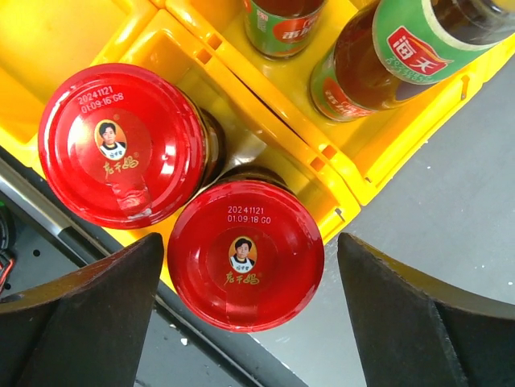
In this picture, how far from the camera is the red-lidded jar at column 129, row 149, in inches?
4.7

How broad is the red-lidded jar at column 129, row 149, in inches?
2.5

